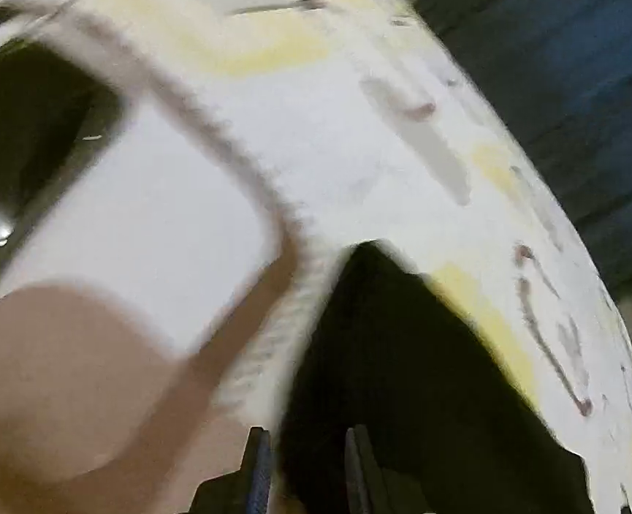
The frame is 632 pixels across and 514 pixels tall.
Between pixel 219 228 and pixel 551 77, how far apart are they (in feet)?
10.17

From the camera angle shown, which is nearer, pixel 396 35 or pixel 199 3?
pixel 199 3

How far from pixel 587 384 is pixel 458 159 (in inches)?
16.84

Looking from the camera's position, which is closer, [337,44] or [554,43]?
[337,44]

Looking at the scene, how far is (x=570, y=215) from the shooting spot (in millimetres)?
2881

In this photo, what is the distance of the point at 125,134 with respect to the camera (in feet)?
0.65

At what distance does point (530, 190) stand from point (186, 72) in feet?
3.52

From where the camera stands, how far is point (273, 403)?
17.6cm

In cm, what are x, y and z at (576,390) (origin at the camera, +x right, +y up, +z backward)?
(38.0, -18.0, -54.9)

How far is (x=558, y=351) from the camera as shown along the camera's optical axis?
0.56 m

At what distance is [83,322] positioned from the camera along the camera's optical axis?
5.29 inches

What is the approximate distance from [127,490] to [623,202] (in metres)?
3.47

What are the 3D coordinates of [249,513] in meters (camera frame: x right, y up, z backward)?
(-0.013, -0.049, -0.076)

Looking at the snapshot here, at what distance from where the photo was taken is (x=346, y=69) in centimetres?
48.9

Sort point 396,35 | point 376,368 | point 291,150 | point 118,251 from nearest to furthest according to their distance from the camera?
point 118,251, point 376,368, point 291,150, point 396,35

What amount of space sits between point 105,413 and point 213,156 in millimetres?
151

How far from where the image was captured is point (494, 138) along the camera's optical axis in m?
1.09

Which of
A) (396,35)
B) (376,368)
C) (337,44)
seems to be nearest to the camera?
(376,368)

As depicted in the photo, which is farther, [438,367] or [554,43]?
[554,43]

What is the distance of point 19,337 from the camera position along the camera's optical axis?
117 millimetres

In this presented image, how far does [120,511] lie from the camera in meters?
0.11

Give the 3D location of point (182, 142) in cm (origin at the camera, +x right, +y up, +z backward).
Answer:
(-6.9, 6.1, -22.2)

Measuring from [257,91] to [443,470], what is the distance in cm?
27.7
